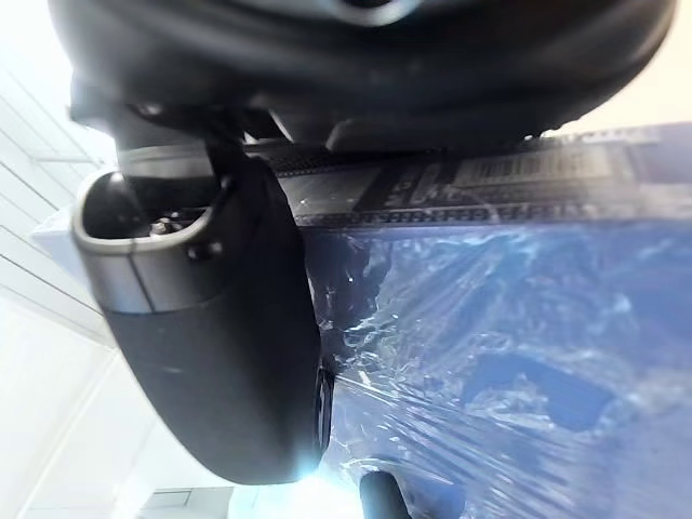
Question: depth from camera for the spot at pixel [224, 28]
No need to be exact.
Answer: Roughly 4 centimetres from the viewpoint.

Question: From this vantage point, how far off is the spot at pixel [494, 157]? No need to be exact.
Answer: Depth: 7 centimetres.

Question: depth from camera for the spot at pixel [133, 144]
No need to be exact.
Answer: Depth: 5 centimetres.

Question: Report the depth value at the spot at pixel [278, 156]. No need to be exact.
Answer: That's 8 centimetres.

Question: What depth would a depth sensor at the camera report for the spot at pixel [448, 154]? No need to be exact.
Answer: It's roughly 8 centimetres from the lens.

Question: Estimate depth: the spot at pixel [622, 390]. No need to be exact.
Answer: I'd say 7 centimetres.

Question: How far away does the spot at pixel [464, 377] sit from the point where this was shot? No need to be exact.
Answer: The camera is 8 centimetres from the spot at pixel [464, 377].

